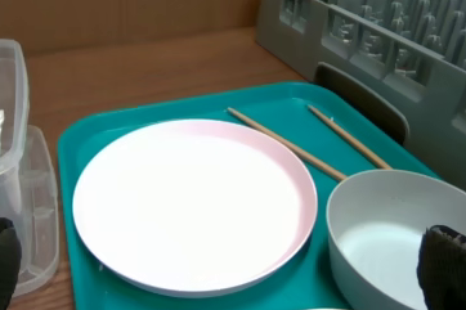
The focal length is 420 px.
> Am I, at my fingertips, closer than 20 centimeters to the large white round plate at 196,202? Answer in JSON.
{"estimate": false}
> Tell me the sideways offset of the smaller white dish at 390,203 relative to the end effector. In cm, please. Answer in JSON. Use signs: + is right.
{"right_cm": 12.8}
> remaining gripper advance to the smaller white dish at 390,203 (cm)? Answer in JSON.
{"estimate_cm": 17.6}
